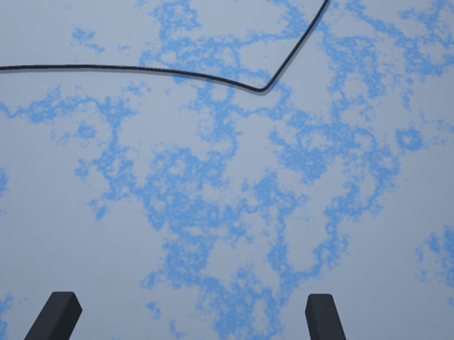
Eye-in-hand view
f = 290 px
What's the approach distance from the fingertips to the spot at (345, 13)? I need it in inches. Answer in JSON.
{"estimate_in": 9.0}

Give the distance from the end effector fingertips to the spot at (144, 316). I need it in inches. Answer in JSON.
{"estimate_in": 3.2}

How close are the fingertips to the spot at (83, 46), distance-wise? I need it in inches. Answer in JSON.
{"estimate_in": 9.3}

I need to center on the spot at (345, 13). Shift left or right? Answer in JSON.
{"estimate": "right"}

